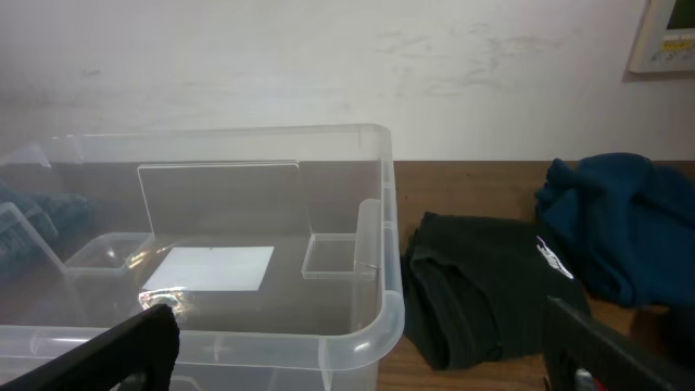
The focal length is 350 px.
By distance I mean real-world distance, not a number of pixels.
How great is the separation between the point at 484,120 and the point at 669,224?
295mm

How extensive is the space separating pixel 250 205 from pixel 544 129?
19.04 inches

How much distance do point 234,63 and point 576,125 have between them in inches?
22.40

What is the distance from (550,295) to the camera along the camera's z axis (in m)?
0.288

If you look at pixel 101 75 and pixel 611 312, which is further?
pixel 101 75

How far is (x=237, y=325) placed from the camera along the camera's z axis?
12.46 inches

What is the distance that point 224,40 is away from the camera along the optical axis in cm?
56.6

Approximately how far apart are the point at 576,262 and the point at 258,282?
0.319 metres

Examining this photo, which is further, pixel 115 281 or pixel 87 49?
pixel 87 49

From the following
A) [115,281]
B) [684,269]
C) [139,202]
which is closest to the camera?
[684,269]

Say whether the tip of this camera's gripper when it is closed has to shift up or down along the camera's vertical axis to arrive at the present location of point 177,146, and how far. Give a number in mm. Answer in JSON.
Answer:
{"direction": "up", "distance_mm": 88}

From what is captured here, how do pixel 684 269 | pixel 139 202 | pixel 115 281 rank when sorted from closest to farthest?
pixel 684 269 < pixel 115 281 < pixel 139 202

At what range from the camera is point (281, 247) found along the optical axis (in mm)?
414

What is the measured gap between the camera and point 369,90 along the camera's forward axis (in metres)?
0.578

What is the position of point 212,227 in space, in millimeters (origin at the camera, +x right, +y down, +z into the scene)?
(-164, 42, 438)

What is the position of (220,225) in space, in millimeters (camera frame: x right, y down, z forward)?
(-152, 39, 435)

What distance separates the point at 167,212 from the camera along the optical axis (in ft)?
1.426

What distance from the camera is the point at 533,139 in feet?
1.921

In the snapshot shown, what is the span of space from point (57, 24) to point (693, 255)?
90.6cm

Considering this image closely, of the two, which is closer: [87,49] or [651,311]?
[651,311]

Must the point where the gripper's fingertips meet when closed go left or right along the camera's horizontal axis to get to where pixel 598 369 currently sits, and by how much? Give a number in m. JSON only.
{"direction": "right", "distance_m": 0.048}

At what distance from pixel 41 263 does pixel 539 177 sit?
25.77 inches

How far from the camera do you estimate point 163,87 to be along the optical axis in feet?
2.016

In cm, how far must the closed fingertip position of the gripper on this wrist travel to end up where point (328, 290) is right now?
26.3

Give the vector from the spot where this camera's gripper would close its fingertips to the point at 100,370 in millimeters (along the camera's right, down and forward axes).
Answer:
(-44, -3, -31)

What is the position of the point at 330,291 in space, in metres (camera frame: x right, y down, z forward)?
(-0.014, 0.096, 0.348)

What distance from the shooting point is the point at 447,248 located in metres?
0.329
